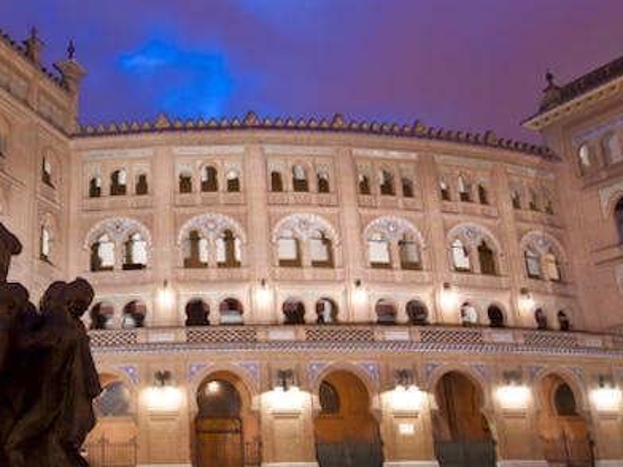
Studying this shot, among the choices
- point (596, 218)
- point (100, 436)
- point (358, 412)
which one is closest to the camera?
point (100, 436)

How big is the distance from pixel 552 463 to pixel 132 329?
1548cm

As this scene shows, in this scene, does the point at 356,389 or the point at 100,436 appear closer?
the point at 100,436

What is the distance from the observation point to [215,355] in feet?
83.2

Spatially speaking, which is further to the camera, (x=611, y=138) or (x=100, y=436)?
(x=611, y=138)

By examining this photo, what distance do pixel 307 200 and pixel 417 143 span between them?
5.57 meters

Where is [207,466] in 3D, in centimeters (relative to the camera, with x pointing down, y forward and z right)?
(830, 2753, -372)

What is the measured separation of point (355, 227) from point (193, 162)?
7.02 metres

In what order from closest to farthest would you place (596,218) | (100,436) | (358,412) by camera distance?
(100,436), (358,412), (596,218)

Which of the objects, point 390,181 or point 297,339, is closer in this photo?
point 297,339

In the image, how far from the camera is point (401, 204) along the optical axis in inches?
1306

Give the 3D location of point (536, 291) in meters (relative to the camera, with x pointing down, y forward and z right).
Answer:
(2.36, 34.41, 8.83)

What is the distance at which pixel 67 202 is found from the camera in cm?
3017

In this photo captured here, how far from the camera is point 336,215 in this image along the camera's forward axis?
32.1m

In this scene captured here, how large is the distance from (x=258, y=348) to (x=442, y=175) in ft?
43.4

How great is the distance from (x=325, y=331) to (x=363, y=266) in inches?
214

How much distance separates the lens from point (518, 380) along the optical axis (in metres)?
28.7

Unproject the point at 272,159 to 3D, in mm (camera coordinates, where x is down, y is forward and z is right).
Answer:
(-3049, 32399, -1680)

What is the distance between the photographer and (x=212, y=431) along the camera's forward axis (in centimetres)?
2812

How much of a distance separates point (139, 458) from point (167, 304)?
678 cm

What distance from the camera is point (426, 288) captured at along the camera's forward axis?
32186 millimetres

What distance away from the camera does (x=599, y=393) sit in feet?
98.7

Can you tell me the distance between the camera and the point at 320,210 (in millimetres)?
31933
